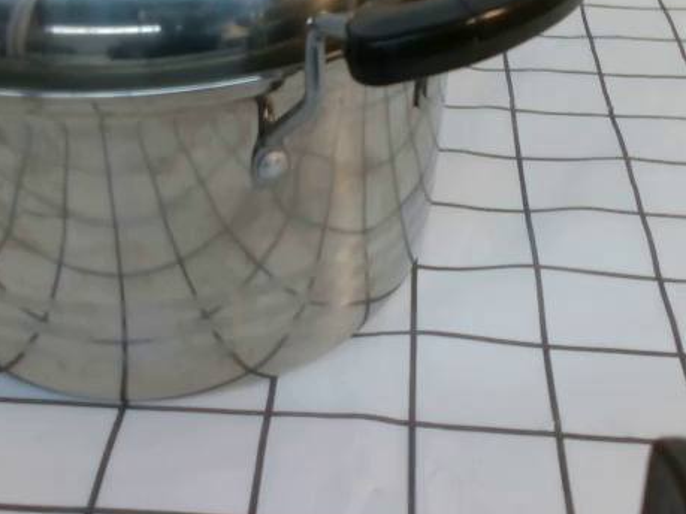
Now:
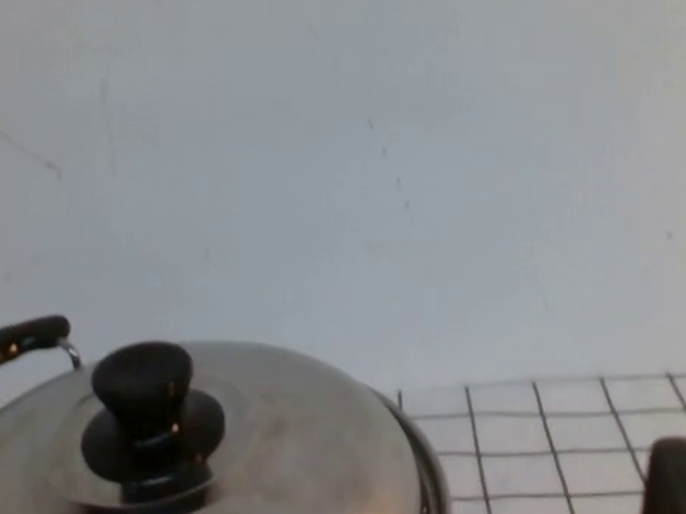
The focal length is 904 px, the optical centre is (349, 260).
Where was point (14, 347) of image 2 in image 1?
out of view
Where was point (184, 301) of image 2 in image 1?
out of view
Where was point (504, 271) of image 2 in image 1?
out of view
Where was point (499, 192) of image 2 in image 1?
out of view
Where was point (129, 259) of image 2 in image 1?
out of view
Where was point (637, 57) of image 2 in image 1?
out of view
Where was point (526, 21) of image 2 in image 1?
out of view
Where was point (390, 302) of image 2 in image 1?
out of view
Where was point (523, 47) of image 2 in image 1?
out of view
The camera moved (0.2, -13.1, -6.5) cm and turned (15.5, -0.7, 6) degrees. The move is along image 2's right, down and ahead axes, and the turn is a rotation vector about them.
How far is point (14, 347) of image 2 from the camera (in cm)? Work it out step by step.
Match in image 1: out of view, so can't triangulate
Depth: about 42.7 cm
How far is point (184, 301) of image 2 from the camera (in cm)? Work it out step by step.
Match in image 1: out of view, so can't triangulate
Depth: about 63.3 cm
